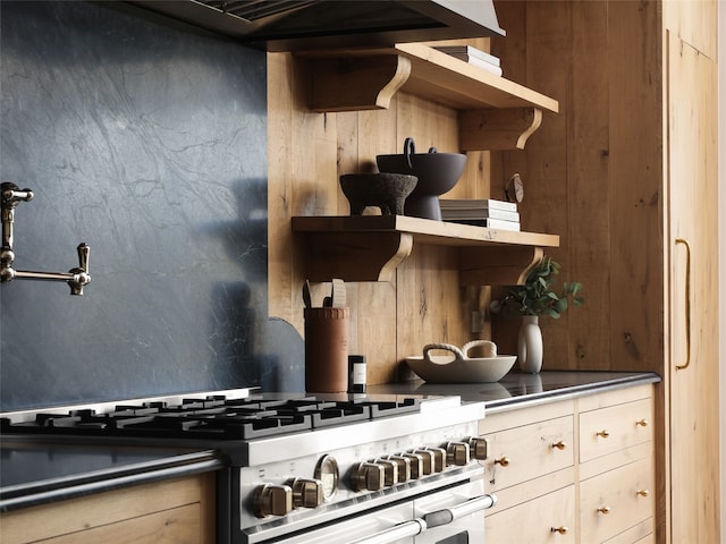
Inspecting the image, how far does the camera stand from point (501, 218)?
10.9ft

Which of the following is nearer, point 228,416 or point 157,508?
point 157,508

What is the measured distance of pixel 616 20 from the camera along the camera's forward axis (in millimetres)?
3883

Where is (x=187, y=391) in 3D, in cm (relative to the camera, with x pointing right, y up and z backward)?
(-38, -26, -242)

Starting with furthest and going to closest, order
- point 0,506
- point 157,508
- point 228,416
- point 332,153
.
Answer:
1. point 332,153
2. point 228,416
3. point 157,508
4. point 0,506

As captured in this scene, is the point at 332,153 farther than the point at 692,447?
No

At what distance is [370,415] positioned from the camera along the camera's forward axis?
2.02 metres

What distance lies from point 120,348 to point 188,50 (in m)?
0.69

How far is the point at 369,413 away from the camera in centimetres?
202

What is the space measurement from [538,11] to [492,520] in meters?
2.08

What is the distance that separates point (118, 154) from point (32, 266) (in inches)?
13.2

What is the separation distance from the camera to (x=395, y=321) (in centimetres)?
329

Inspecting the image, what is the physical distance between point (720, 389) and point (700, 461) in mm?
488

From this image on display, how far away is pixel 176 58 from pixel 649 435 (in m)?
2.06

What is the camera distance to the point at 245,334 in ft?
8.62

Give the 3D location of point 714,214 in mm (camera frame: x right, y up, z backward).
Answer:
(1363, 222, -4391)

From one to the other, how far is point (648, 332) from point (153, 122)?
2.05 meters

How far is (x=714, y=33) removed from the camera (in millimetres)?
4414

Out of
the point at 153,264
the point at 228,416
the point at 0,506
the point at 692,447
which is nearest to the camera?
the point at 0,506

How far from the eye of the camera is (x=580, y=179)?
12.9 ft

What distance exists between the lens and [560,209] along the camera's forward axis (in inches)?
156

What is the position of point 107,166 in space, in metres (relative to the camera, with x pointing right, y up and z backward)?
(-0.50, 0.21, -2.23)

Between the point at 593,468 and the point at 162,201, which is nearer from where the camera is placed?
the point at 162,201
